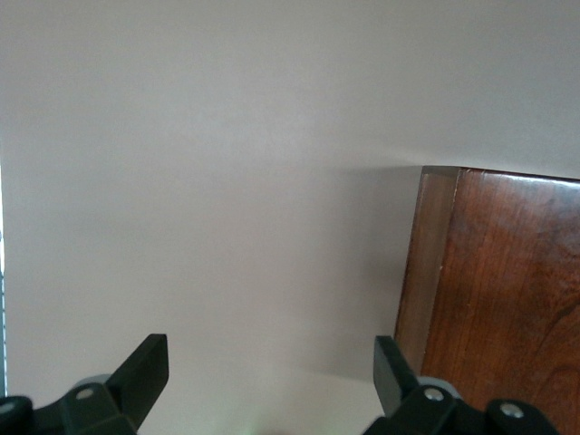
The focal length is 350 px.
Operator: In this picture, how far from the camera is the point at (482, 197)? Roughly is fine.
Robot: 375 millimetres
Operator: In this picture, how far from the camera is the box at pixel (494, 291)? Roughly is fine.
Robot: 389 millimetres
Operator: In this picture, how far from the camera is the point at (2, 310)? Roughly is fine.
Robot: 781 millimetres
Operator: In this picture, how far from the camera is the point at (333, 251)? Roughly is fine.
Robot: 629 millimetres
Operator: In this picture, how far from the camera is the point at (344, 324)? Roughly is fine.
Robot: 647 millimetres
